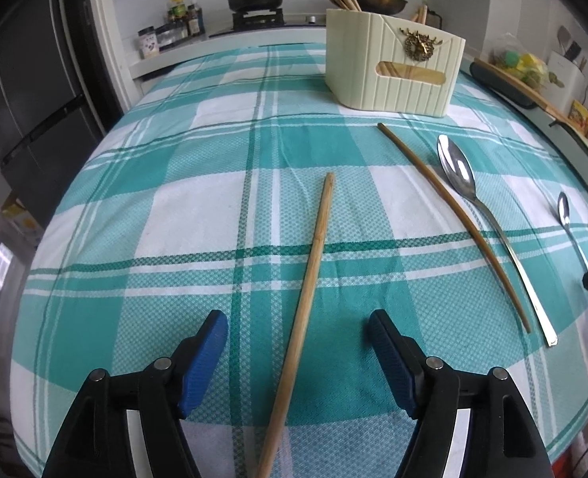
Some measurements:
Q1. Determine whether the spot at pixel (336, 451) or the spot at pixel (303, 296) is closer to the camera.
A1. the spot at pixel (336, 451)

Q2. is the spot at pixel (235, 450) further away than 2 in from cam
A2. yes

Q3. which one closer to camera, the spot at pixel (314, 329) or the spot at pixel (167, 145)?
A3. the spot at pixel (314, 329)

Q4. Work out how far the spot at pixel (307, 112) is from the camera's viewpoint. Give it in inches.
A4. 9.8 in

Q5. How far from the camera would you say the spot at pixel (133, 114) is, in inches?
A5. 12.5 in

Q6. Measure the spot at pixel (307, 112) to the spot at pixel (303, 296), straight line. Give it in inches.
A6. 8.3 in

